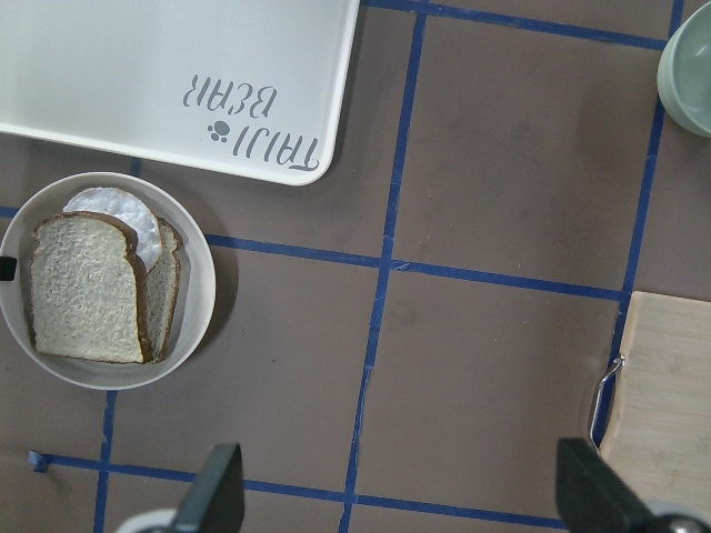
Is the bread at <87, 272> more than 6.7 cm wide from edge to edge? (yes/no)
yes
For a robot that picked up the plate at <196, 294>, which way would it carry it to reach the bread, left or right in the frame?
left
